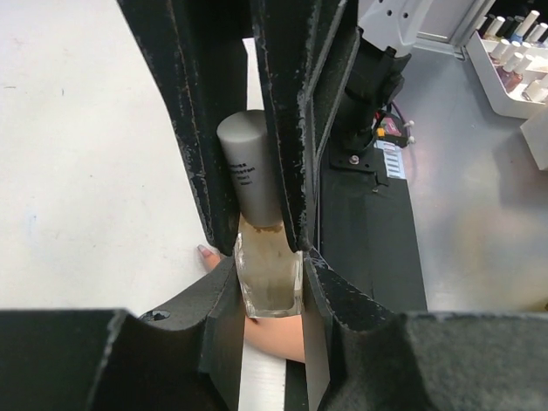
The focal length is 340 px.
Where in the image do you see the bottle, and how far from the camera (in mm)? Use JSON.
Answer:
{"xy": [269, 271], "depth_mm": 111}

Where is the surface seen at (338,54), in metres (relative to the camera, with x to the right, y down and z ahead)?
(0.022, -0.051, 0.116)

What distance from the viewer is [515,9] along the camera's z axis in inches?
27.58

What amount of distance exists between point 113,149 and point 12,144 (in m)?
0.121

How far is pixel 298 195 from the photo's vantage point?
3.43 inches

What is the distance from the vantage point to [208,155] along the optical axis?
84mm

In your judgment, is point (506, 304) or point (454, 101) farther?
point (454, 101)

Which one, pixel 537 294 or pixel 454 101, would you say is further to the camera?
pixel 454 101

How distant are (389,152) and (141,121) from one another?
1.220 feet

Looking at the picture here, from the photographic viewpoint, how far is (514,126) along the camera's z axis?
0.613 metres

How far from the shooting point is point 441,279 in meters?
0.430

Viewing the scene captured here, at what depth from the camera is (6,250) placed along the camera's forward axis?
367 millimetres

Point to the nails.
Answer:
(205, 251)

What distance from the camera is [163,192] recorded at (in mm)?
434

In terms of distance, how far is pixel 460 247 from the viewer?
460mm

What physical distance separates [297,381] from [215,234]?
0.996ft

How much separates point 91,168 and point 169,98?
414 mm

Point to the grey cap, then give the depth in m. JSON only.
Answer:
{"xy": [248, 162], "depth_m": 0.087}

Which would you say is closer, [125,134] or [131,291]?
[131,291]

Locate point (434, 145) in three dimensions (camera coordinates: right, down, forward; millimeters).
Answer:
(263, -98, 555)
